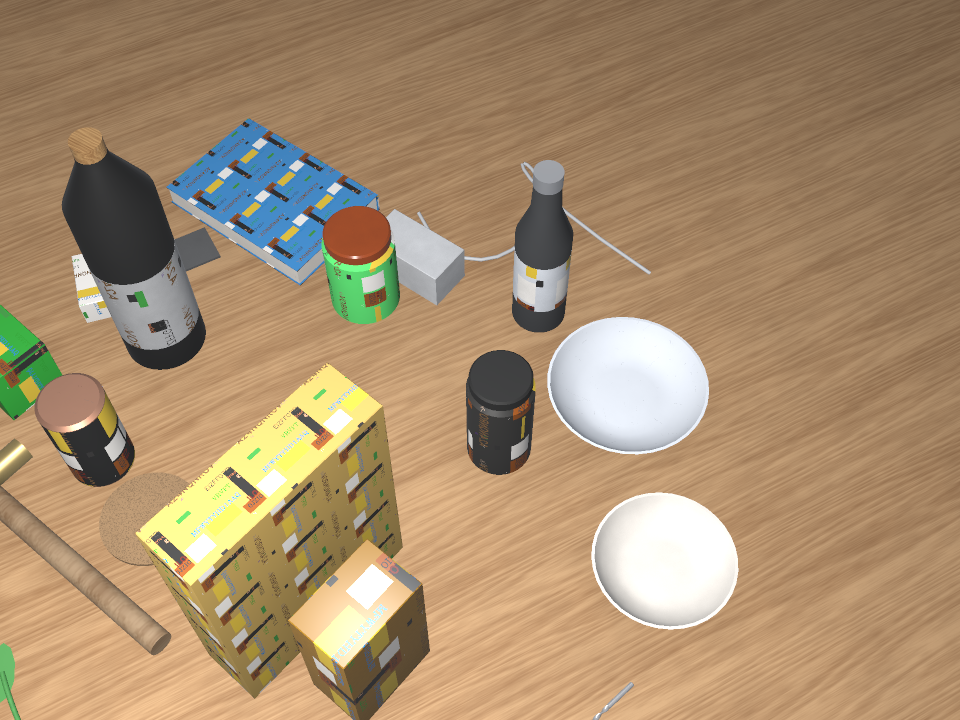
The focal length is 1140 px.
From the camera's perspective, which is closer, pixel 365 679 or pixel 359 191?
pixel 365 679

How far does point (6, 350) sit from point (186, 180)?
1.013ft

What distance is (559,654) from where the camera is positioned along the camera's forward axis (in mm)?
1071

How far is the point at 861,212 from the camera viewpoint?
1366mm

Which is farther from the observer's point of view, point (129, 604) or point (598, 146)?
point (598, 146)

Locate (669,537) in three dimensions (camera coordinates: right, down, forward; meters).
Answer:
(0.189, 0.177, 1.132)

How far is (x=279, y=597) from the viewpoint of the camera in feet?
3.137

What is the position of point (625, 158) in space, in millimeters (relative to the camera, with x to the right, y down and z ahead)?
(181, -250, 1413)

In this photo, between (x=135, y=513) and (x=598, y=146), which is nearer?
(x=135, y=513)

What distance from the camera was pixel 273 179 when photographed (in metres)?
1.358

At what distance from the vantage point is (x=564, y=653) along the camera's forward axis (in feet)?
3.517

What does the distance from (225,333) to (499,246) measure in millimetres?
331

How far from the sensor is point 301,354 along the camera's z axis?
4.117 ft

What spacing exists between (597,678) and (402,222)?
54.7 cm

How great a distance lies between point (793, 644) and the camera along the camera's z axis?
107.7 centimetres

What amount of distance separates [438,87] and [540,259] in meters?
0.424

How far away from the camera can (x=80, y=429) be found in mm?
1070
